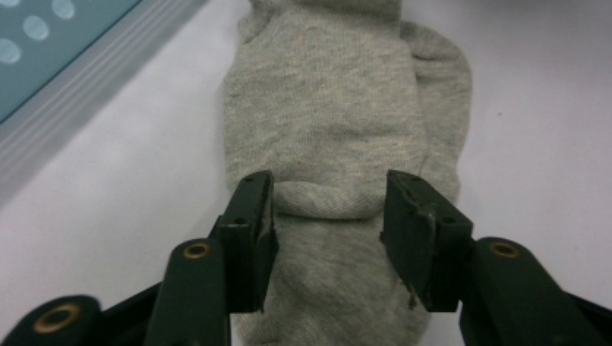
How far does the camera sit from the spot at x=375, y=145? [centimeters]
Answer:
10.6 cm
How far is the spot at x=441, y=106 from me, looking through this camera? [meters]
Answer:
0.126 m
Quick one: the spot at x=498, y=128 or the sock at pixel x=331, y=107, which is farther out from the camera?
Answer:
The spot at x=498, y=128
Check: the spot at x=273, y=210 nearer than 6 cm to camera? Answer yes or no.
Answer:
No
